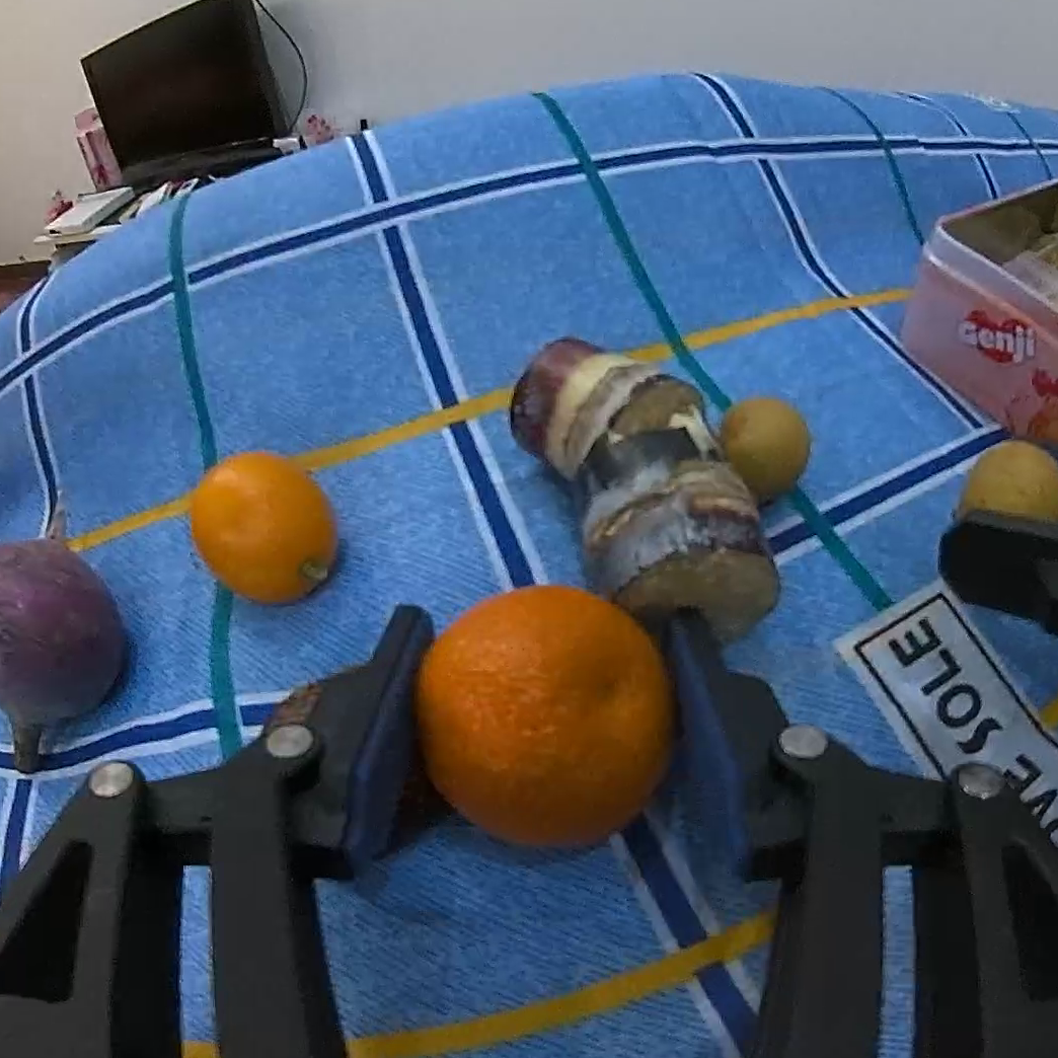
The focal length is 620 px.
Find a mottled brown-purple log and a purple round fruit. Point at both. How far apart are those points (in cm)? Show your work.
Mottled brown-purple log: pixel (647, 485), depth ≈ 12.4 cm
Purple round fruit: pixel (39, 648), depth ≈ 10.5 cm
Difference in the image plane ≈ 14.4 cm
Depth difference = 12.4 - 10.5 = 1.9 cm
Straight-line distance = sqrt(difference in the image plane^2 + depth difference^2) = sqrt(14.4^2 + 1.9^2) = 14.5 cm
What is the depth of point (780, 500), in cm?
16.1
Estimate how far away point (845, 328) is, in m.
0.207
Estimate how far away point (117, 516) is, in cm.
17.1
